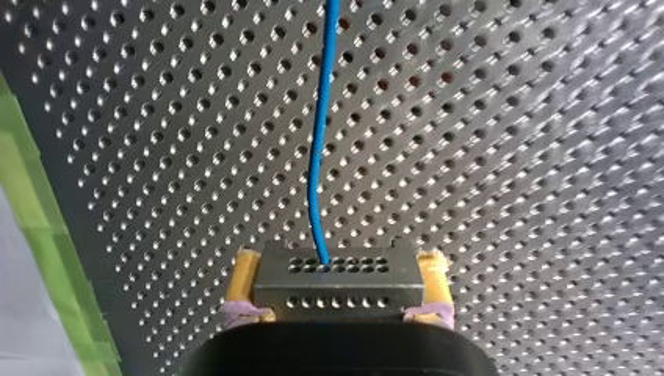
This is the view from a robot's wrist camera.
What's the z-distance of the grey perforated connector located at x=337, y=278 from the camera? Answer in a sentence. The z-distance from the camera to the grey perforated connector located at x=337, y=278 is 11.5 centimeters.
Please identify which of the spot at pixel x=553, y=91 and the spot at pixel x=69, y=151 is nearest the camera. Answer in a sentence. In this photo, of the spot at pixel x=553, y=91 and the spot at pixel x=69, y=151, the one closer to the camera is the spot at pixel x=553, y=91.
Has the spot at pixel x=22, y=22 got more than 60 centimeters of space between it and the camera? No
What's the depth of the spot at pixel x=293, y=124 in this frame? Tell me briefly. The depth of the spot at pixel x=293, y=124 is 32.2 centimeters.
